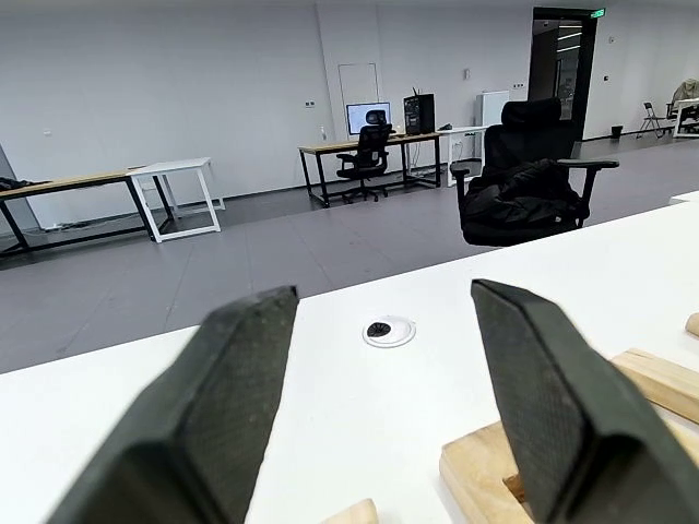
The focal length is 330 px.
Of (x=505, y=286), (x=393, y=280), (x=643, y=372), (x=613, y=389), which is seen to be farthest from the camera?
(x=393, y=280)

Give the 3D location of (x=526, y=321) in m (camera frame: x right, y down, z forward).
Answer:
(0.034, 0.008, 0.067)

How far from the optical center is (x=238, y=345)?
0.066 meters

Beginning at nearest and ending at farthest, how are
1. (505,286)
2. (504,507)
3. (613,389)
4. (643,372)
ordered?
1. (613,389)
2. (505,286)
3. (504,507)
4. (643,372)

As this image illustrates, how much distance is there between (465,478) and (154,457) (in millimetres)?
208

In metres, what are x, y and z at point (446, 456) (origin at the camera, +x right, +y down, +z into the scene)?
(0.058, 0.117, 0.219)

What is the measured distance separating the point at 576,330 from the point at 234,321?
0.224 ft

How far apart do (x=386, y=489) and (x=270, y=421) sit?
0.181m

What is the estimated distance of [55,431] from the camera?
300mm

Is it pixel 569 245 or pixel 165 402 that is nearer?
pixel 165 402

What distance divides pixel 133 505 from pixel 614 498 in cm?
7.1

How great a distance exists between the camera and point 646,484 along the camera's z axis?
4.5 cm

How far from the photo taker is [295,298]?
0.334 feet

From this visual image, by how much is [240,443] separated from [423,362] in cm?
28.5

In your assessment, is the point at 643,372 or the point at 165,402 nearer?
the point at 165,402

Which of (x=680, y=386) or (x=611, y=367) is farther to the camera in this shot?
(x=680, y=386)

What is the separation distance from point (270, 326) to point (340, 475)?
19.6 centimetres

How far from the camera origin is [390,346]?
0.357 m

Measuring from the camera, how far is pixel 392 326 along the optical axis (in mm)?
388

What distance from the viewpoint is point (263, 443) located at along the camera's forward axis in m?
0.076

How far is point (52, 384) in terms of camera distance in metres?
0.358

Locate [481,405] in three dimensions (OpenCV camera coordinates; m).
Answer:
(0.105, 0.107, 0.283)

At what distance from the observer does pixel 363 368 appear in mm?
328
